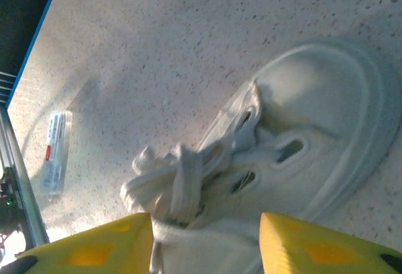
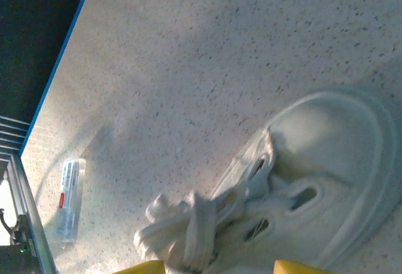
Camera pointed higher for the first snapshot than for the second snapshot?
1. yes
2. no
2. no
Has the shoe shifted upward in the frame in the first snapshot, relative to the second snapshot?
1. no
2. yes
2. yes
